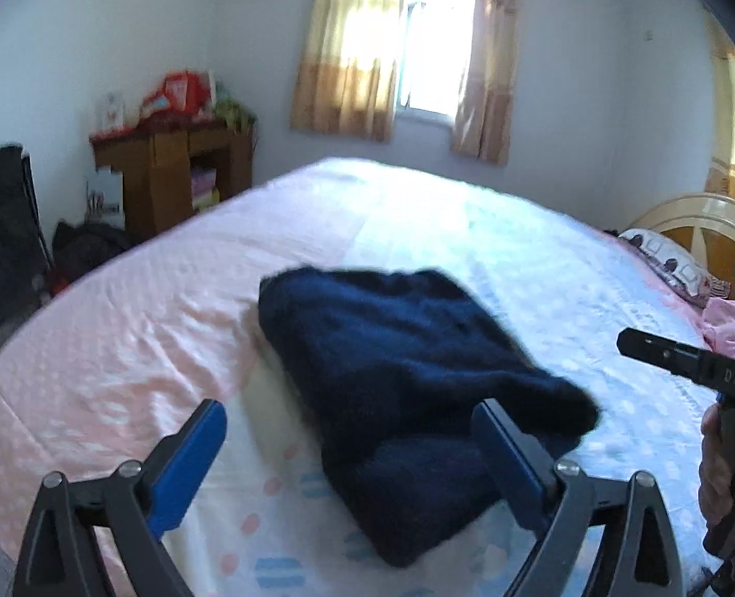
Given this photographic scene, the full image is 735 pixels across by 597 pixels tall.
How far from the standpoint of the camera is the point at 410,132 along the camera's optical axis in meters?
2.03

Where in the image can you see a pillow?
[665,267]

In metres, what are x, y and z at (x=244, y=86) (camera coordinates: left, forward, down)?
(0.944, 1.972, -1.728)

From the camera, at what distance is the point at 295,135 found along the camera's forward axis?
7.031ft

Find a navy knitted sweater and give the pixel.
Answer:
(407, 364)

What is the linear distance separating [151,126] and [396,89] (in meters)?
1.66

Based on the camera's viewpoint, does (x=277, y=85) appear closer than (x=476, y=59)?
No

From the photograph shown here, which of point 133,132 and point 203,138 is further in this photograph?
point 203,138

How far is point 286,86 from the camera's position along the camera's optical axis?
1.96 m

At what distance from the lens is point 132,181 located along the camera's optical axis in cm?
132.9

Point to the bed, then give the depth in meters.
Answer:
(124,355), 0.218 meters

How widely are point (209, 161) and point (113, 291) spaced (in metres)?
2.09

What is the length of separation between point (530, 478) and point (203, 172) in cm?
234.0

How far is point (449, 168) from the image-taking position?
2112 mm

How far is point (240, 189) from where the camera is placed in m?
2.25

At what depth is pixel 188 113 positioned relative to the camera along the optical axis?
170.0cm

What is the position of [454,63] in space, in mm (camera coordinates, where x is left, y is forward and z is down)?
(-658, 1753, -1704)

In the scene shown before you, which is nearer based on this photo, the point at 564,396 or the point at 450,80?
the point at 564,396

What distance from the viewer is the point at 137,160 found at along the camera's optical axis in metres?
1.27

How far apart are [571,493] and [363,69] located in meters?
2.44

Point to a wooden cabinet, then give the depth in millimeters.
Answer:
(170, 168), 1454 millimeters
